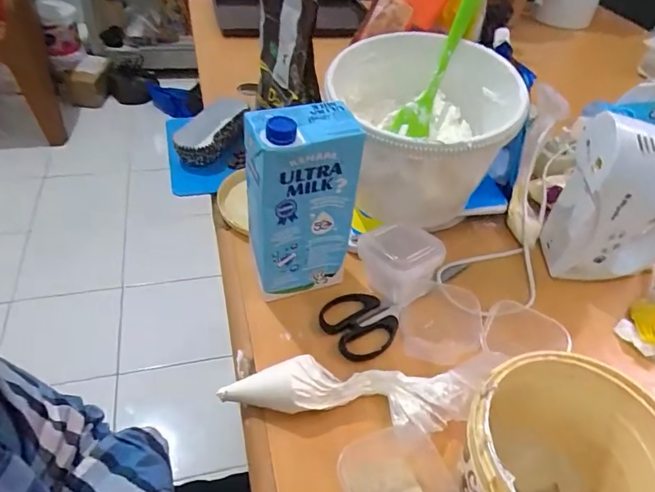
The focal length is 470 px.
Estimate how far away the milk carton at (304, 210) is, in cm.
45.5
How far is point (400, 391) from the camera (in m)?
0.397
